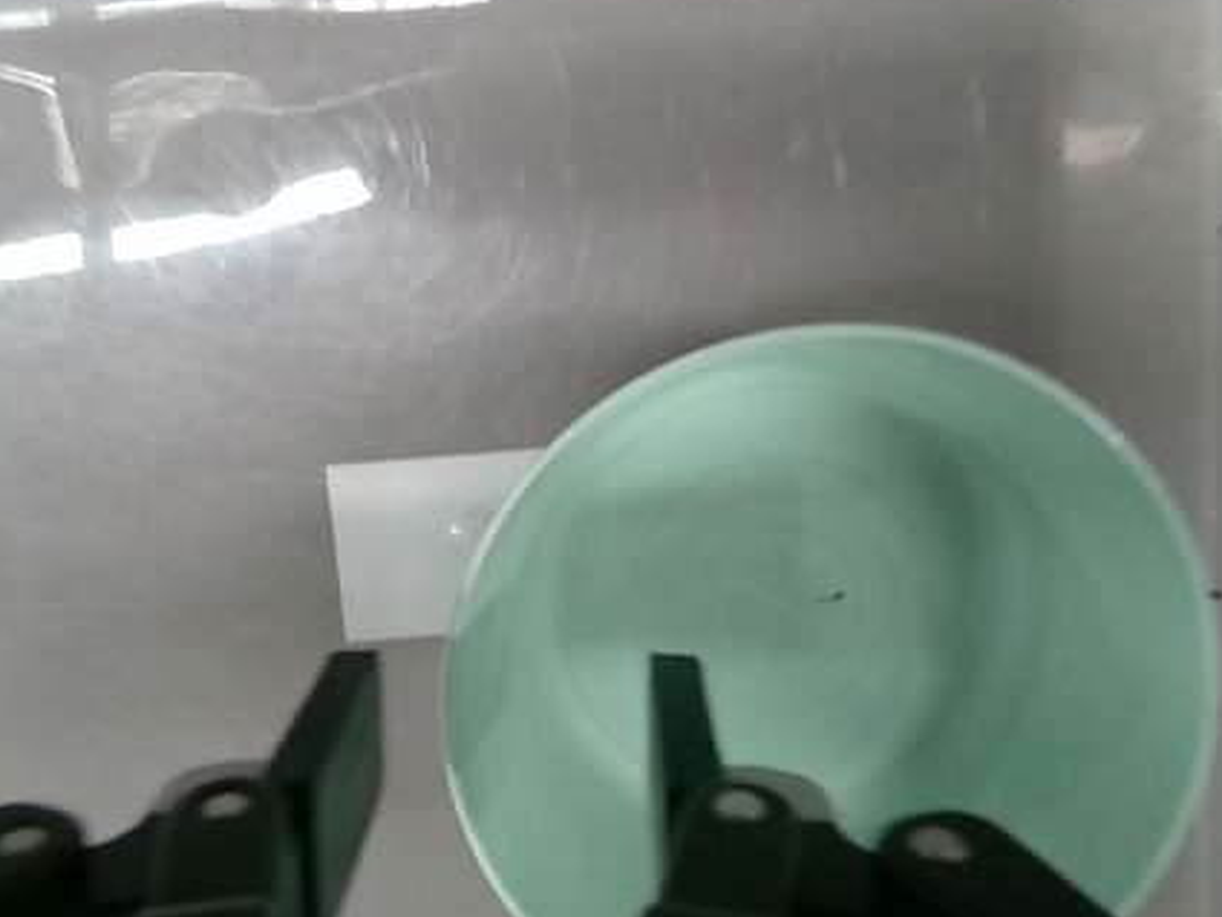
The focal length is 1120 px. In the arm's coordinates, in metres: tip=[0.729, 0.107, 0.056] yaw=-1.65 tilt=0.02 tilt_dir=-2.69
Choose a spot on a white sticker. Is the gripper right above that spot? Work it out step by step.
White sticker: pixel (393, 543)
Going straight down, the gripper lands at: (520, 657)
Offset right in the picture: about -0.025 m
Offset up in the picture: about 0.018 m
Picture right, in the arm's axes = (cos(yaw), sin(yaw)) = (cos(-1.65), sin(-1.65)) = (-0.079, -0.997)
Picture up, in the arm's axes = (-sin(yaw), cos(yaw)) = (0.997, -0.079)
Move = offset right * picture right + offset up * picture up = -0.025 * (-0.079, -0.997) + 0.018 * (0.997, -0.079) = (0.020, 0.024) m
Target = tip + move = (0.729, 0.107) + (0.020, 0.024) = (0.749, 0.131) m
Length of the move = sqrt(0.020^2 + 0.024^2) = 0.031 m
Lined up (within 0.02 m)? 0.031 >= 0.02, so no
